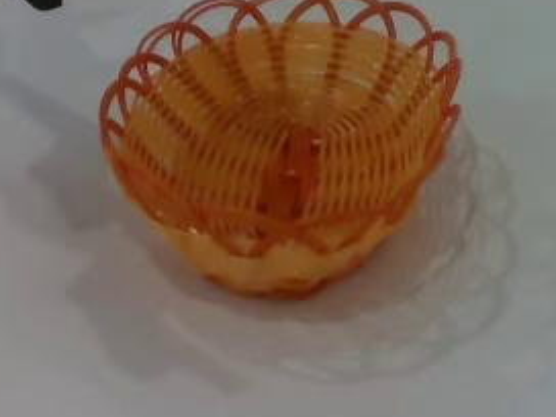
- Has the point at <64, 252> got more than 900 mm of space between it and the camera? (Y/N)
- N
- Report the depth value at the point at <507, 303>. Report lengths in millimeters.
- 405 mm
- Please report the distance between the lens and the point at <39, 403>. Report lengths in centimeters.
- 37.4 cm
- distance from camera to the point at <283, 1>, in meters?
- 0.624 m
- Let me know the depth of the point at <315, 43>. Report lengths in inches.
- 19.3 in
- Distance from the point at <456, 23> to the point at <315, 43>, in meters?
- 0.135 m
